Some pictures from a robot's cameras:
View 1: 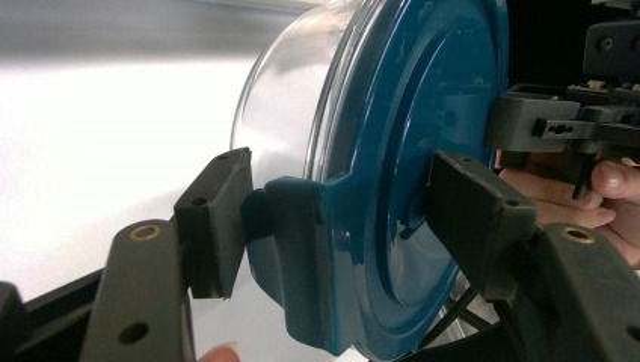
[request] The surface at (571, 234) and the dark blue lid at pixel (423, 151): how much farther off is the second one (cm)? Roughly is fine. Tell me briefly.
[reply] Roughly 3 centimetres farther from the camera.
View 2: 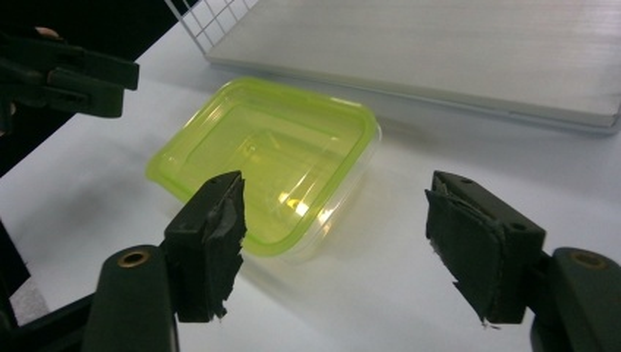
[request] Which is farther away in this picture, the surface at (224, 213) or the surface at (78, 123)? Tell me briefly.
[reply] It would be the surface at (78, 123).
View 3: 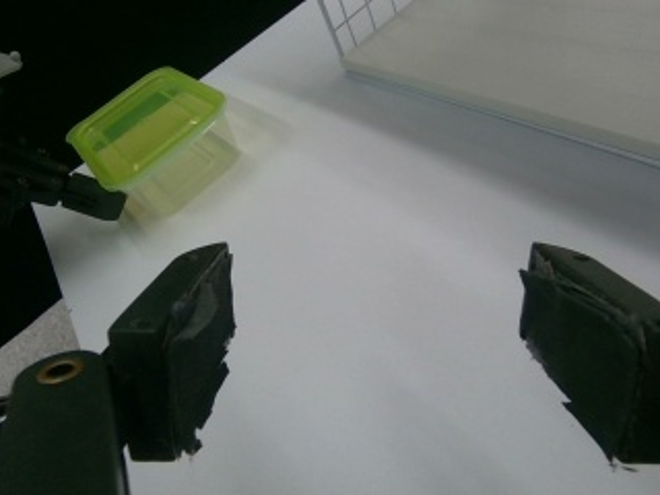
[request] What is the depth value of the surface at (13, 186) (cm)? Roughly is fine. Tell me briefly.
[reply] It's about 30 centimetres away.
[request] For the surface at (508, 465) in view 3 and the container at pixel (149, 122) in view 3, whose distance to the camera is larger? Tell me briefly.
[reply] The container at pixel (149, 122) in view 3 is the more distant one.
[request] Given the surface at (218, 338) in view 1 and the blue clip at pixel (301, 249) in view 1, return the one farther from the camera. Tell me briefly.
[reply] The farther one is the surface at (218, 338) in view 1.
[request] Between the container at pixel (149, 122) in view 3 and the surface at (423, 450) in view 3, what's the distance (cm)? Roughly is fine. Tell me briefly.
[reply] Looks like 34 centimetres.
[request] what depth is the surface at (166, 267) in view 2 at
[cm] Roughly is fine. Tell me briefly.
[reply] The depth is 7 centimetres.
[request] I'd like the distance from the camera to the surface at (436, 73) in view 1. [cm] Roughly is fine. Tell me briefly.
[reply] Maybe 10 centimetres.
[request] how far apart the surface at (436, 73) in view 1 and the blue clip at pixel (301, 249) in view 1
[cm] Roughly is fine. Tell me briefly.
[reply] About 7 centimetres, straight-line.
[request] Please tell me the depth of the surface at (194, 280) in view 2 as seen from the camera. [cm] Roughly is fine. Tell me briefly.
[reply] Roughly 7 centimetres.
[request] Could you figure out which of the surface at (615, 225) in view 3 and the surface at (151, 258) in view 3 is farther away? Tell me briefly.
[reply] I'd go with the surface at (151, 258) in view 3.
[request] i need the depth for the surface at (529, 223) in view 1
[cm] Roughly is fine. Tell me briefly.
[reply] 7 centimetres.
